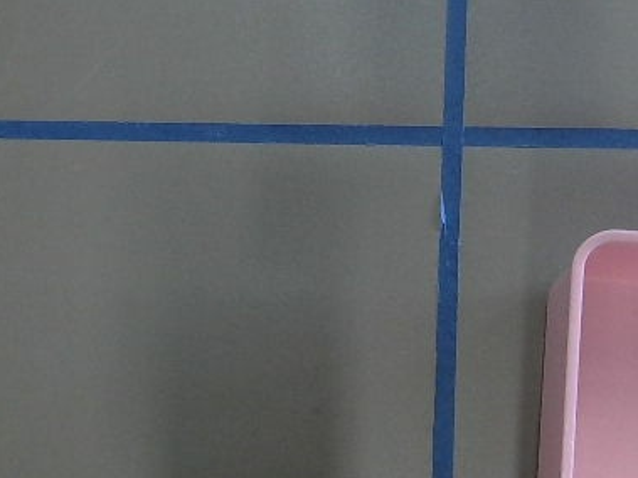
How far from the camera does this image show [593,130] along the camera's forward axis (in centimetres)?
38.4

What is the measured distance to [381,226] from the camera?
15.45 inches

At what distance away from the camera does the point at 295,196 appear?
399 millimetres

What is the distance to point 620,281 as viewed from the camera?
1.220 feet

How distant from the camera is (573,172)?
1.259 ft

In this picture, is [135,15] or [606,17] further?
[135,15]

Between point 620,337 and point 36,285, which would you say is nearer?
point 620,337

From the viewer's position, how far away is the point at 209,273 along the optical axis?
0.400 metres

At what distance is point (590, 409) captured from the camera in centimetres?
36.9

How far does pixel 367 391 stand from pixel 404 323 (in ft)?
0.126

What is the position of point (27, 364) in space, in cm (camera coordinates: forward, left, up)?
(40.7, 15.1, -6.5)

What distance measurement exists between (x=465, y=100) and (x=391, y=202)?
64mm

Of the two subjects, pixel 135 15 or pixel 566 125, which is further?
pixel 135 15

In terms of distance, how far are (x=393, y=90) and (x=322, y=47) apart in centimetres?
4.3

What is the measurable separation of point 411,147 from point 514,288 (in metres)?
0.088

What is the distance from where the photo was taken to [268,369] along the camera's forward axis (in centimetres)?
39.2

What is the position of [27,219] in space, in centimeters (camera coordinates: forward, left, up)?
(41.5, 15.3, 1.0)

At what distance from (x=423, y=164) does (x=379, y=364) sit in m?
0.103

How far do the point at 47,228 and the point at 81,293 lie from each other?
0.129ft

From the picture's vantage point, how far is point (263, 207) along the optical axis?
0.400 metres

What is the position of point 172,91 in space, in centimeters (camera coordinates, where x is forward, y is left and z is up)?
(41.2, 7.6, 7.7)
